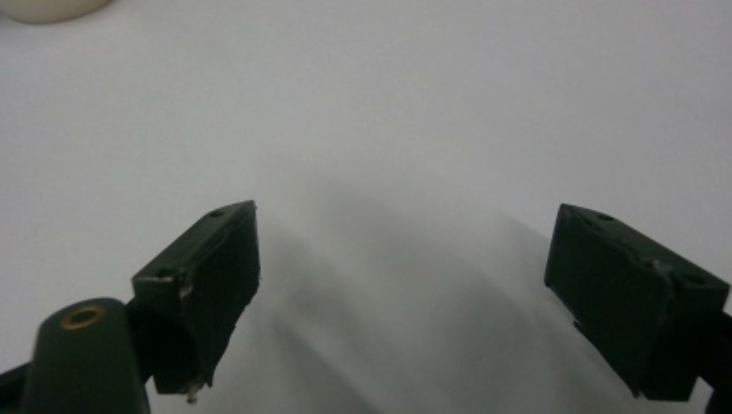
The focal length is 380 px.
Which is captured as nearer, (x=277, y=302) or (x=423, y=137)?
(x=277, y=302)

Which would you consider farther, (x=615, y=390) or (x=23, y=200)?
(x=23, y=200)

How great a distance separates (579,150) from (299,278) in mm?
130

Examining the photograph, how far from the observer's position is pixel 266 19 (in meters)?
0.217

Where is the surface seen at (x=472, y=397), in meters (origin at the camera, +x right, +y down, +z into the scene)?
(0.032, 0.058, 0.114)

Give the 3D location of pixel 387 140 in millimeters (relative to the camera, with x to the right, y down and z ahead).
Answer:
(10, -29, 167)

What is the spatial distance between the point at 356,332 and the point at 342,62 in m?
0.137

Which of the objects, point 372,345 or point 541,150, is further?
point 541,150

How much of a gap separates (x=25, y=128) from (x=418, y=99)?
180mm

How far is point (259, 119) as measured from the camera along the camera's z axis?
174 millimetres

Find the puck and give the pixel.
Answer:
(47, 7)

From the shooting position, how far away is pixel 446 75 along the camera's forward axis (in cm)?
19.0

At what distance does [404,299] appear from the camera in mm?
129

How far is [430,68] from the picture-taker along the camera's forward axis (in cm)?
19.3

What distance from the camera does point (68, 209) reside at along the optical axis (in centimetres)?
14.8

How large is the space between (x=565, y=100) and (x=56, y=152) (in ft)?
0.760

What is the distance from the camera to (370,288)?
131mm

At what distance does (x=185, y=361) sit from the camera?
0.068 m
